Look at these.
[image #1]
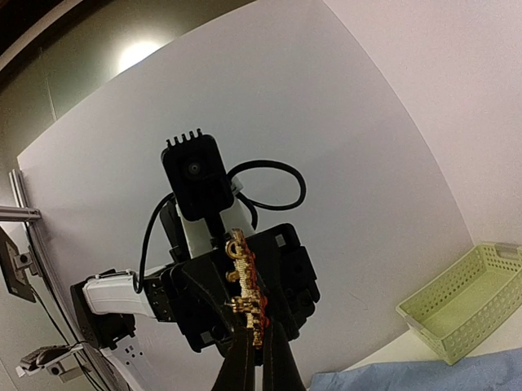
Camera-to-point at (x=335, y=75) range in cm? I'd estimate 64.2 cm.
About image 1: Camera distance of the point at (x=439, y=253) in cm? I'd say 60.0 cm.
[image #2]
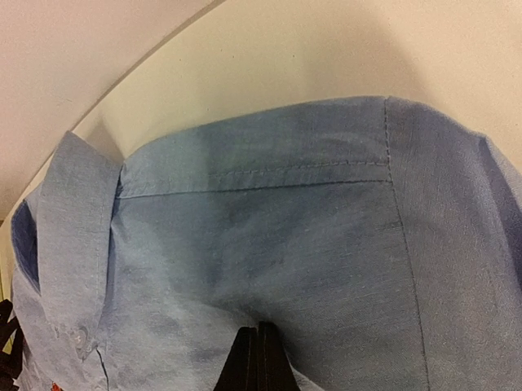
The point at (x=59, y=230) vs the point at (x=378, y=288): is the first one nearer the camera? no
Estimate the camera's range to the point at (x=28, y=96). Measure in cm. Roughly 16.2 cm.
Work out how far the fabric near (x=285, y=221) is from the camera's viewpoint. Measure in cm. Maybe 10.9 cm.
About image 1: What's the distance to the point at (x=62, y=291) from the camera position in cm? Around 62.0 cm.
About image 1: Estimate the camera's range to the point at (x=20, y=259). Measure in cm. Roughly 58.4 cm from the viewpoint.
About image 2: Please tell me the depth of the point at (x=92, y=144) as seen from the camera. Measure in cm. It's 18.3 cm away.
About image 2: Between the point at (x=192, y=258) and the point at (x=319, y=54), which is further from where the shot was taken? Probably the point at (x=192, y=258).
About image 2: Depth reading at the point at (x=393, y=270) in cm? Maybe 9.0 cm.
